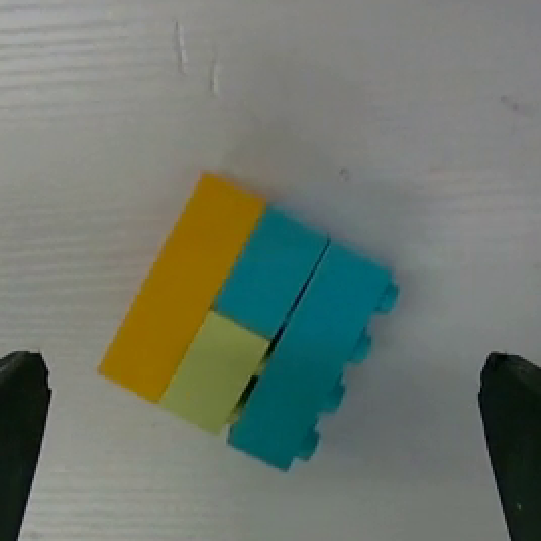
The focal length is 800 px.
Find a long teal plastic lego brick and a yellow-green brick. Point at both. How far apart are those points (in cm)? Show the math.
Long teal plastic lego brick: at (299, 384), depth ≈ 21.4 cm
Yellow-green brick: at (223, 358), depth ≈ 21.4 cm
Offset in the image plane ≈ 2.2 cm
Depth offset = 21.4 - 21.4 = 0.0 cm
Distance = sqrt(offset in the image plane^2 + depth offset^2) = sqrt(2.2^2 + 0.0^2) = 2.2 cm
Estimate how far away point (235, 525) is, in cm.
25.3
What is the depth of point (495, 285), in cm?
23.8
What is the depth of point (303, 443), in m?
0.22
